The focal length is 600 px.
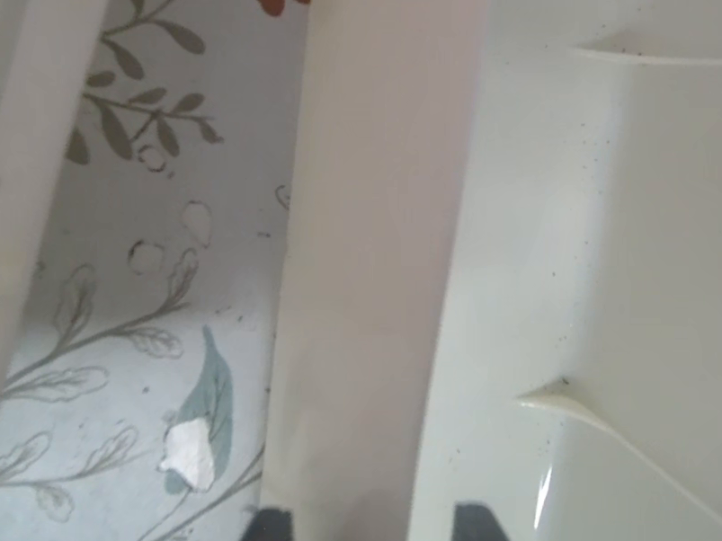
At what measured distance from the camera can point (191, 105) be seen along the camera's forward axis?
117mm

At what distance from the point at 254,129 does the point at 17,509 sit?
84mm

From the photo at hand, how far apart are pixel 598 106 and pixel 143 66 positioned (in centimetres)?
10.2

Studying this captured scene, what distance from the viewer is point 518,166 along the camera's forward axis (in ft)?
0.460

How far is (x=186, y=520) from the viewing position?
14.2 centimetres

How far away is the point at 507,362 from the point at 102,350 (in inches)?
3.61

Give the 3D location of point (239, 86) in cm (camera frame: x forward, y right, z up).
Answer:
(11.9, -2.4, 3.5)

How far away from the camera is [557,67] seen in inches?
5.32

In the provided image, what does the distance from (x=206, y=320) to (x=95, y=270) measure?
0.077ft

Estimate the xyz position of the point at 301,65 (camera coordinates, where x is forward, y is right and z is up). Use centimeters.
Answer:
(12.2, -1.2, 4.0)

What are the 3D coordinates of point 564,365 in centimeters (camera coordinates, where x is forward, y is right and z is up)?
(15.6, 5.2, -2.2)

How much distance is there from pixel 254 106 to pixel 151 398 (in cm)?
6.0

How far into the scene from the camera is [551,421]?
0.519ft

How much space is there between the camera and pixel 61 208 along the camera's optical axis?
4.45 inches

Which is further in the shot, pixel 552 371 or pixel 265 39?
pixel 552 371

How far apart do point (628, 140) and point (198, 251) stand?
103 millimetres

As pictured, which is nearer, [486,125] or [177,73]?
[177,73]

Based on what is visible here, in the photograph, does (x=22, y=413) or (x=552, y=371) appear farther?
(x=552, y=371)

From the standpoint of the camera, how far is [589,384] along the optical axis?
0.156 meters

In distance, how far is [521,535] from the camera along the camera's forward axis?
0.166 meters

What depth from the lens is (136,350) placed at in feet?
0.416
